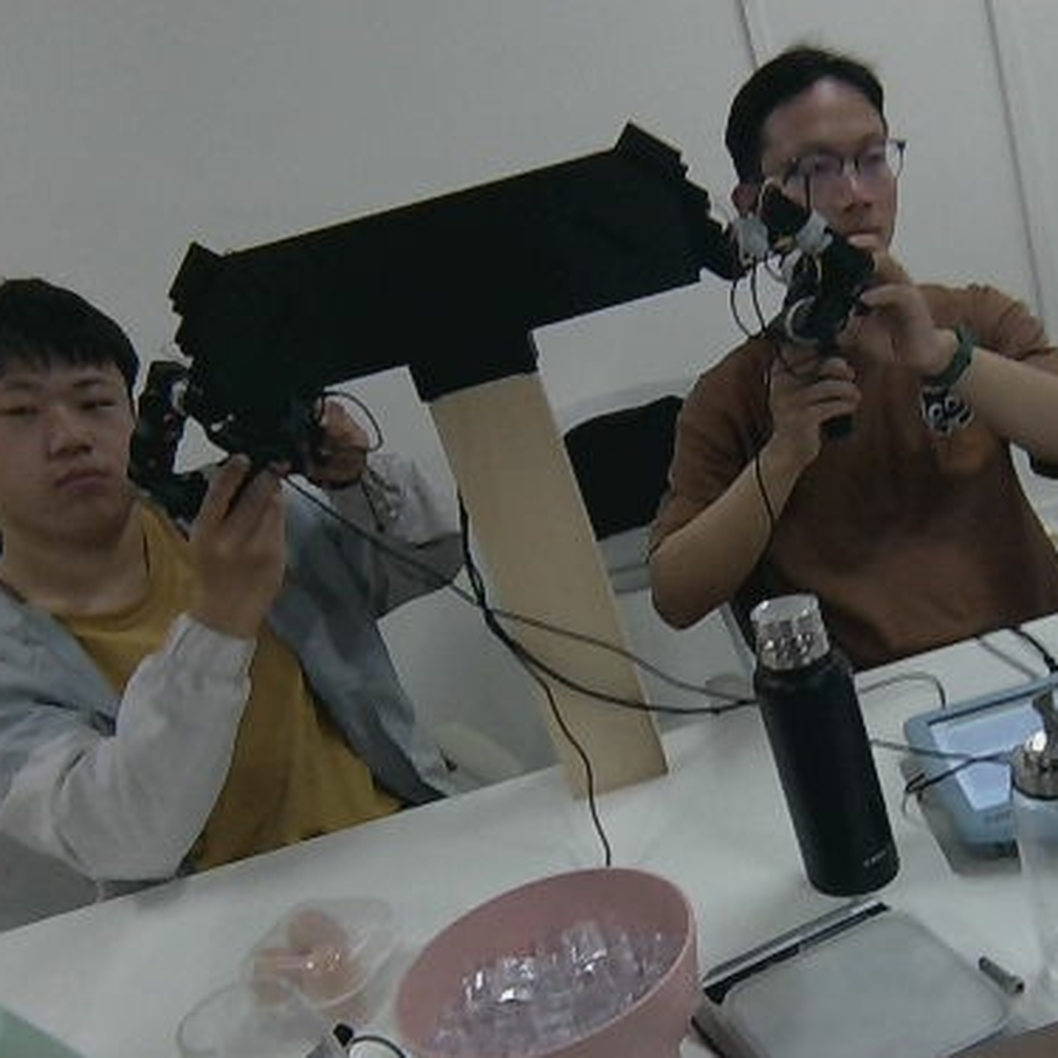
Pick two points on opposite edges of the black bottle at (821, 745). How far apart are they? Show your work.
Physical span ≈ 6.6 cm
Opposite edges: (775, 757), (865, 734)
Apparent span = sqrt((865 - 775)^2 + (757 - 734)^2) = 93 px
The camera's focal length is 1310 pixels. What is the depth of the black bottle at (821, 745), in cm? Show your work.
Depth = focal length * physical span / apparent span = 1310 * 6.6 / 93 = 93.0 cm
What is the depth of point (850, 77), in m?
1.46
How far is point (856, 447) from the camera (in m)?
1.54
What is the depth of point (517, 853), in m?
1.16
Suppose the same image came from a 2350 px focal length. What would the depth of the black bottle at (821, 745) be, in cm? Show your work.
Depth = focal length * physical span / apparent span = 2350 * 6.6 / 93 = 166.8 cm
